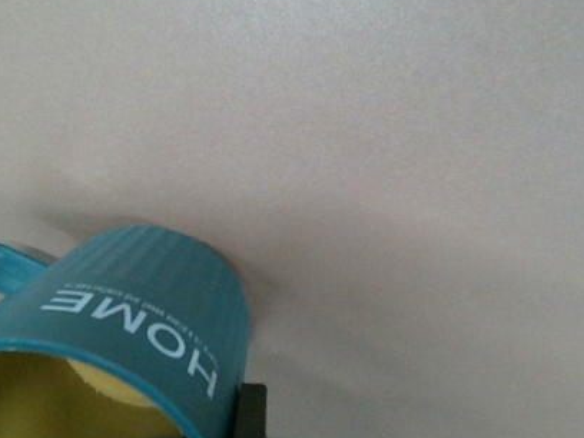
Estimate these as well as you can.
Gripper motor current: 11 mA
[request] Are the camera and the dark teal cup at <132, 315> less than 10 centimetres apart? (Y/N)
[reply] N
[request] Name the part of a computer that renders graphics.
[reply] The GPU
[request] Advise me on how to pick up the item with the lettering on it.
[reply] Grip it gently by the rim or around its body, since it is lying on its side and could roll.
[request] Please determine how far apart the dark teal cup at <132, 315> and the point at <387, 321> are. Answer in cm. No need to be exact. Digits only.
[reply] 11
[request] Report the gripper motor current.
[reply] 11 mA
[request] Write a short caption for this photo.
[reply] Teal cup tipped on its side
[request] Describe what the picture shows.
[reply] A teal cup with white lettering and a yellowish inside lies on its side on a plain, pale grey surface.
